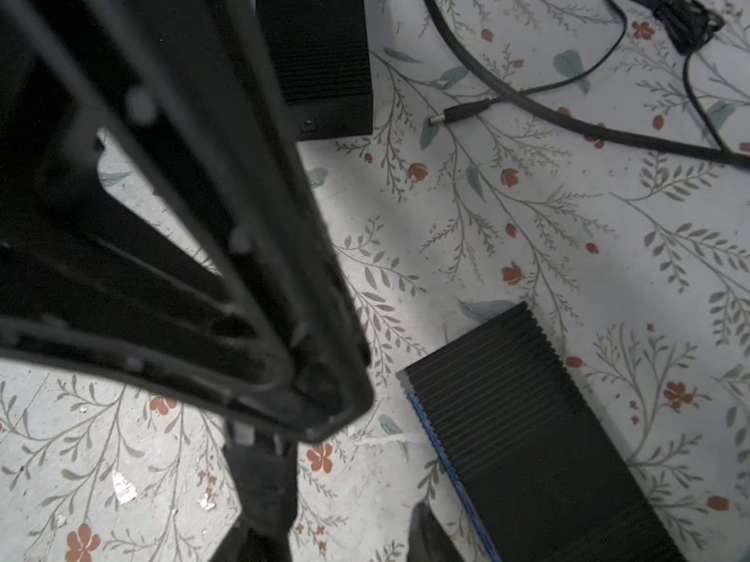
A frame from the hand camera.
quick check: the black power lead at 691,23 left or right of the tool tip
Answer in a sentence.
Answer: Relative to the end effector, the black power lead at 691,23 falls on the right.
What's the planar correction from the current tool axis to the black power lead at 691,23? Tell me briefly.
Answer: Shift 21.5 centimeters to the right and 12.8 centimeters up.
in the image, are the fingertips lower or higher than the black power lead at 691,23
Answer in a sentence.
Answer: In the image, the fingertips appear lower than the black power lead at 691,23.
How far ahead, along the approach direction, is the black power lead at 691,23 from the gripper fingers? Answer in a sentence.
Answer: Measured along the approach axis, the fingertips are short of the black power lead at 691,23 by 20.9 centimeters.
